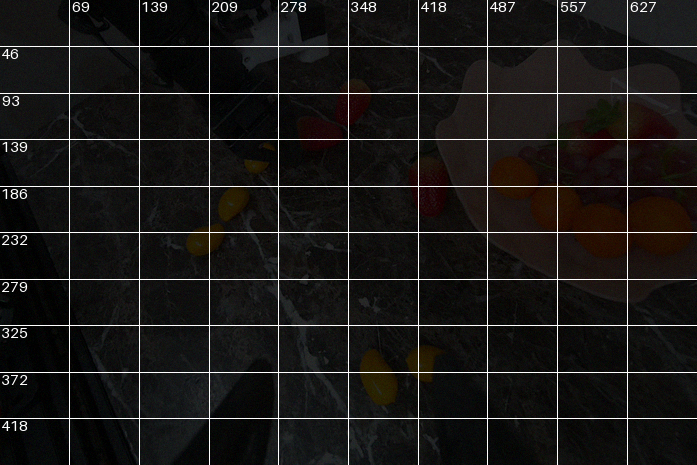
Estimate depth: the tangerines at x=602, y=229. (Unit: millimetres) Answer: 254
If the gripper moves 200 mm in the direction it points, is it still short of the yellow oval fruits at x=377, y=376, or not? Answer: no
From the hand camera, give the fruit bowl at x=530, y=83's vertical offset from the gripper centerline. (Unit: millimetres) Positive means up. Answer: +34
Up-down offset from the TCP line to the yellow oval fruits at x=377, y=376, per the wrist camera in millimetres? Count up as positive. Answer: -147
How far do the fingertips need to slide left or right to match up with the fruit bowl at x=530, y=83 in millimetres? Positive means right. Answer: +200
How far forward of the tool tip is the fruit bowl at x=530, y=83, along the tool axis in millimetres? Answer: 296
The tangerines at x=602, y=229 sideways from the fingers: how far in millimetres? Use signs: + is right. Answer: +205
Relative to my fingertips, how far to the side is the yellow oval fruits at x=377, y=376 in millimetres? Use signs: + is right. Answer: +21
